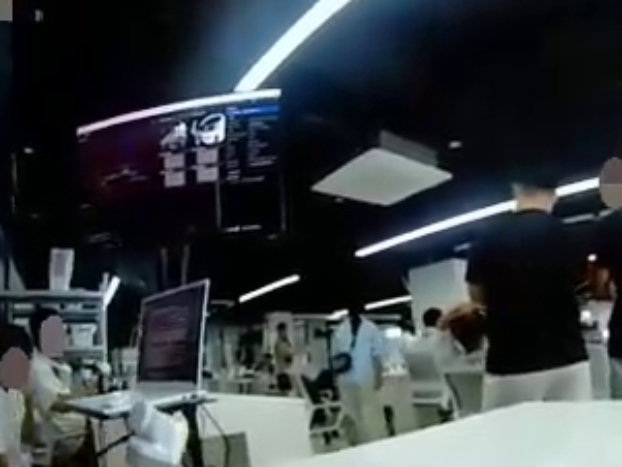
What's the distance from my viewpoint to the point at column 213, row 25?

238.5cm

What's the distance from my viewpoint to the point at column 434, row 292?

498.5cm

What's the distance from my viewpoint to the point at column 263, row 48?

242.0cm

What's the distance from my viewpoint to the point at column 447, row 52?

271.1cm

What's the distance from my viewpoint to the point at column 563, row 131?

332.8cm

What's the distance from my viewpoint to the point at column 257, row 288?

585.6cm

